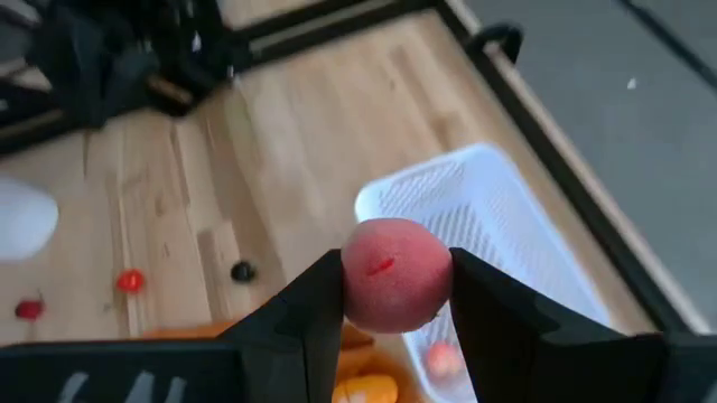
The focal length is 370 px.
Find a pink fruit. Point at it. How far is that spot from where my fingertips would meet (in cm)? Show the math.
Where the fingertips would meet: pixel (401, 264), depth ≈ 10.9 cm
Pink fruit: pixel (394, 256), depth ≈ 9.3 cm
Forward = object depth − fingertip depth = 9.3 − 10.9 = -1.6 cm
Right of the fingertips ≈ -0.3 cm
Down from the fingertips ≈ -0.4 cm
Straight-line distance = √(forward² + right² + down²) = √((-1.6)² + (-0.3)² + (-0.4)²) = 1.7 cm
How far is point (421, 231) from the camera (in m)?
0.102
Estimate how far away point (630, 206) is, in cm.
129.2
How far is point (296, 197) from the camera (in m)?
0.435
